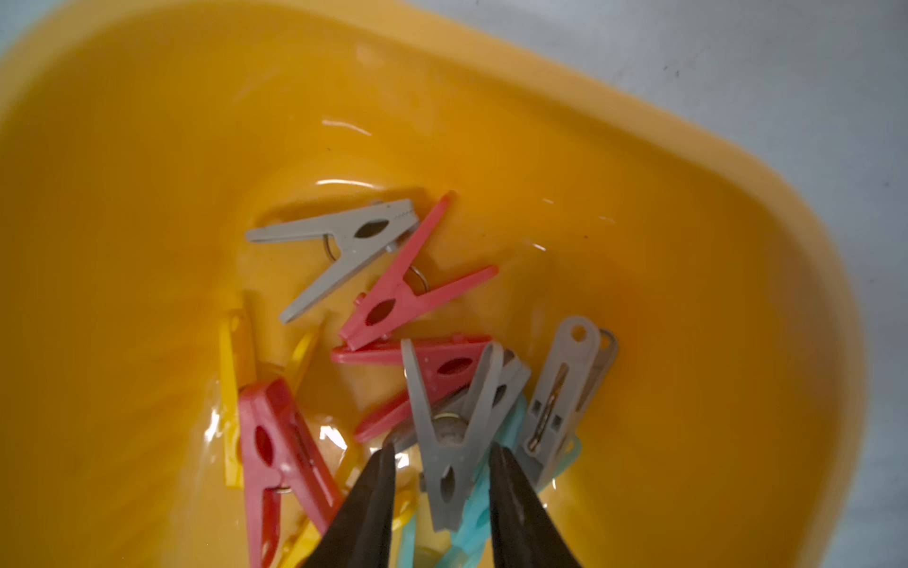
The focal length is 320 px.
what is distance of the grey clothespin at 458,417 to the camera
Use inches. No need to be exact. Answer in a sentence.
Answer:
I'd say 4 inches.
